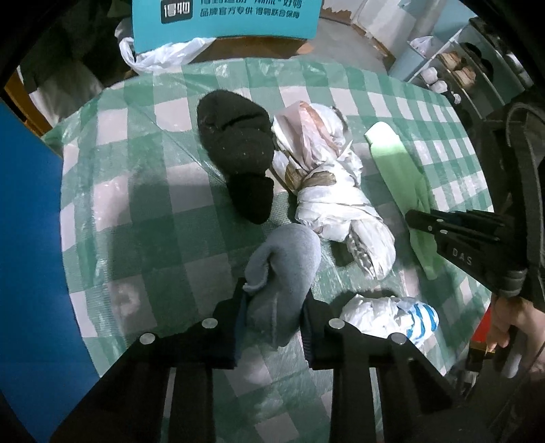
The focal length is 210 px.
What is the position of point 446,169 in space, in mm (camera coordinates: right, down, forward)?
(269, -93, 227)

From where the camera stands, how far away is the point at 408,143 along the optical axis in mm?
211

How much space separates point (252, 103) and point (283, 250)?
100mm

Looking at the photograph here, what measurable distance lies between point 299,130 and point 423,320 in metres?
0.17

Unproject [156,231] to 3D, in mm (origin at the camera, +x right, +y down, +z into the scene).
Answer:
(-75, 1, 123)

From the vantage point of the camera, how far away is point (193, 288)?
0.410 feet

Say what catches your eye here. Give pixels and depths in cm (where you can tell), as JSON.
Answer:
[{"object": "grey sock", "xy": [286, 258], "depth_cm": 9.9}, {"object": "green bag", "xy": [398, 170], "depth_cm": 19.9}, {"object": "green checked table", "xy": [143, 211], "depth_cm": 12.1}, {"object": "blue panel", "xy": [30, 272]}, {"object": "white plastic bag", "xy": [163, 55]}, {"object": "teal box", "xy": [224, 17]}]

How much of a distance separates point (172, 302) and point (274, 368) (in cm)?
8.7

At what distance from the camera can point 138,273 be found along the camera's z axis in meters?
0.11

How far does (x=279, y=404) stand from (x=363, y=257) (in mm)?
130

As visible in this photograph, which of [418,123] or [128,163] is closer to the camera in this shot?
[128,163]

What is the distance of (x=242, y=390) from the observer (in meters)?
0.12

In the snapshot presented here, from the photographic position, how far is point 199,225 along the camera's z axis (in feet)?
0.44

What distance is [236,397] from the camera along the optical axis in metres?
0.11

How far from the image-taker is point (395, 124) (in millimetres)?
208

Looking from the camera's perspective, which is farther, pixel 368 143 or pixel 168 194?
pixel 368 143

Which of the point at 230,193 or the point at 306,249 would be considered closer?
the point at 306,249

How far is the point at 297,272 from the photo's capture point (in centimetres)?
9.7
